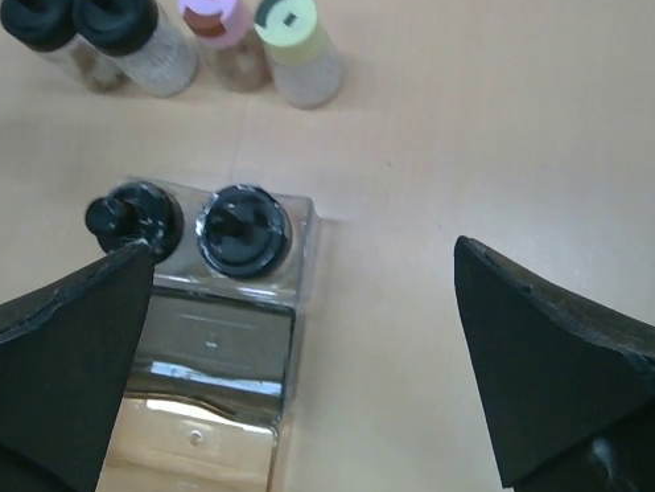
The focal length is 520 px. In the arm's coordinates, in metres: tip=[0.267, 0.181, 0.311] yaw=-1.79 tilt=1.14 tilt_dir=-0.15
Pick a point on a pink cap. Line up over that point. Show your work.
Pink cap: pixel (213, 9)
Spot straight below the gripper: (370, 301)
Error right in the picture ≈ -0.100 m
Error up in the picture ≈ 0.207 m
Picture right, in the arm's axes = (cos(yaw), sin(yaw)) = (cos(-1.79), sin(-1.79)) = (-0.217, -0.976)
Picture up, in the arm's axes = (-sin(yaw), cos(yaw)) = (0.976, -0.217)
Move = error right × picture right + error up × picture up = -0.100 × (-0.217, -0.976) + 0.207 × (0.976, -0.217) = (0.224, 0.053) m
Target = tip + move = (0.267, 0.181) + (0.224, 0.053) = (0.491, 0.234) m
Length of the move = √(0.224² + 0.053²) = 0.230 m
Lined up before moving (within 0.02 m)? 0.230 ≥ 0.02, so no
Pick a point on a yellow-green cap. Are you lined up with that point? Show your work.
Yellow-green cap: pixel (288, 27)
Spot straight below the gripper: (370, 301)
Error right in the picture ≈ -0.044 m
Error up in the picture ≈ 0.187 m
Picture right, in the arm's axes = (cos(yaw), sin(yaw)) = (cos(-1.79), sin(-1.79)) = (-0.217, -0.976)
Picture up, in the arm's axes = (-sin(yaw), cos(yaw)) = (0.976, -0.217)
Move = error right × picture right + error up × picture up = -0.044 × (-0.217, -0.976) + 0.187 × (0.976, -0.217) = (0.192, 0.002) m
Target = tip + move = (0.267, 0.181) + (0.192, 0.002) = (0.459, 0.183) m
Length of the move = √(0.192² + 0.002²) = 0.192 m
Lined up (within 0.02 m)? 0.192 ≥ 0.02, so no
